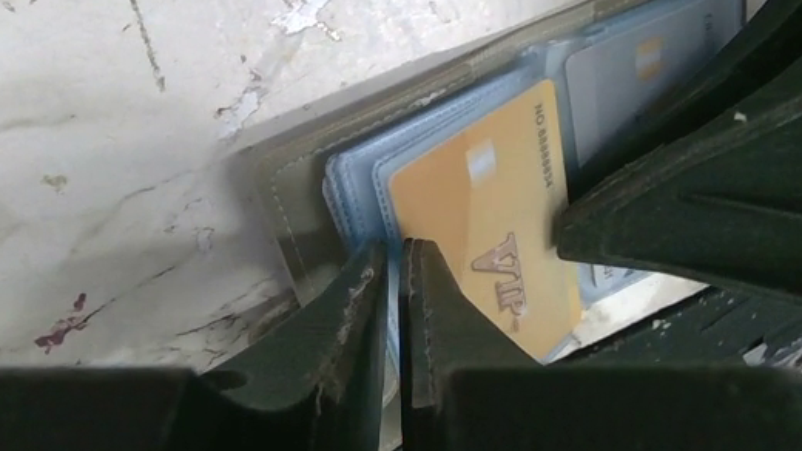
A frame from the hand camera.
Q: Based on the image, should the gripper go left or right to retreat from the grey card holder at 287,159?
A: Right
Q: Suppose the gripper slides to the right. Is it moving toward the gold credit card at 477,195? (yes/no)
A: Yes
